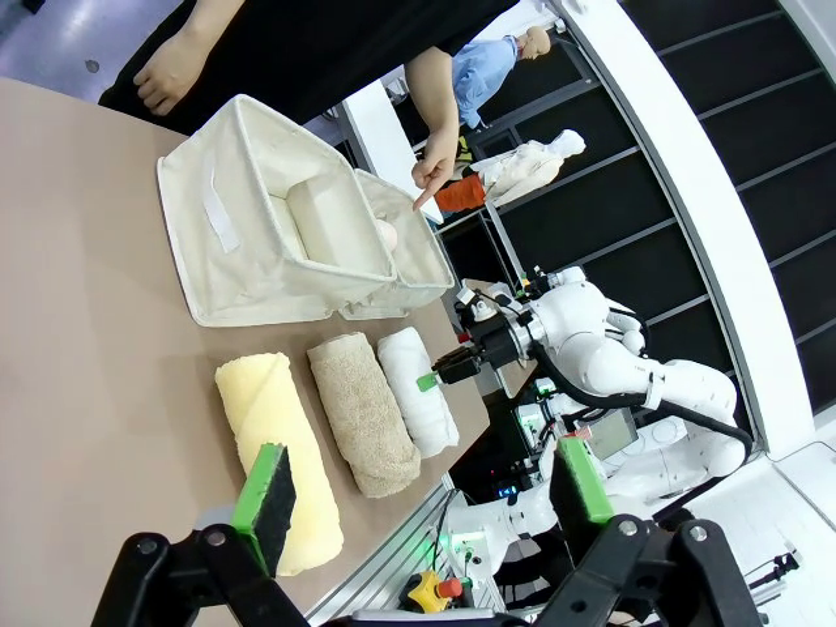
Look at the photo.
the beige terry-cloth towel at column 375, row 444 distance from lens: 55.9 centimetres.
the beige terry-cloth towel at column 375, row 444 overall length: 20.4 centimetres.
closest between the pale yellow towel at column 263, row 405 and the white towel at column 401, row 353: The pale yellow towel.
breadth of the beige terry-cloth towel at column 375, row 444: 8.8 centimetres.
